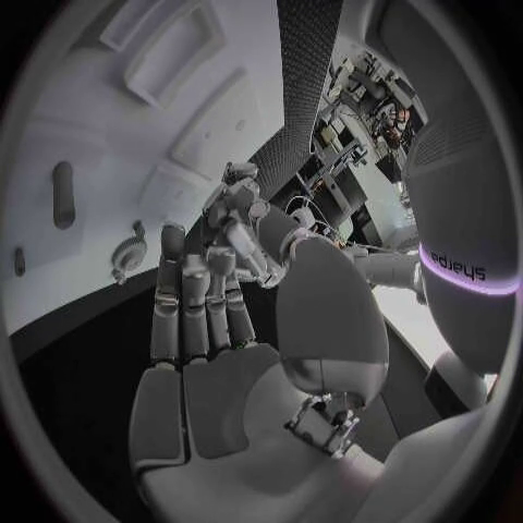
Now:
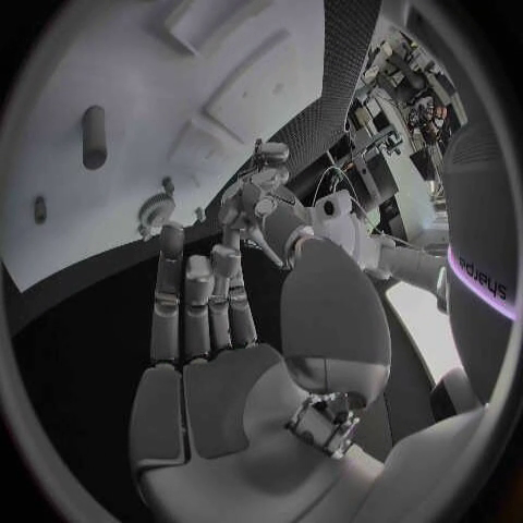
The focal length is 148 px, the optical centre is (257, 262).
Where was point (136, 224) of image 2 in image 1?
[110, 269]
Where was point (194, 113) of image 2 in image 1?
[159, 159]
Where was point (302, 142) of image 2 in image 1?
[270, 169]
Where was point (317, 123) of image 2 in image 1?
[283, 150]
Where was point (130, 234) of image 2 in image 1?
[105, 279]
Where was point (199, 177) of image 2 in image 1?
[170, 216]
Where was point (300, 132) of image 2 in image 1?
[266, 160]
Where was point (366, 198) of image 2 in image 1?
[337, 212]
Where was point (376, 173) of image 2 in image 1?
[345, 187]
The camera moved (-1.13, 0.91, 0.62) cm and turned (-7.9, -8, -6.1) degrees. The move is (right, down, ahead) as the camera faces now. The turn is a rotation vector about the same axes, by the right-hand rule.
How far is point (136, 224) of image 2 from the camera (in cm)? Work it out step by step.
Same point in image 1: (110, 269)
Lens distortion: too large to triangulate
Depth by eye ≈ 19.7 cm
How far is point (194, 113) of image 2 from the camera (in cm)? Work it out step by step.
Same point in image 1: (159, 159)
Lens distortion: too large to triangulate
Depth by eye ≈ 11.5 cm
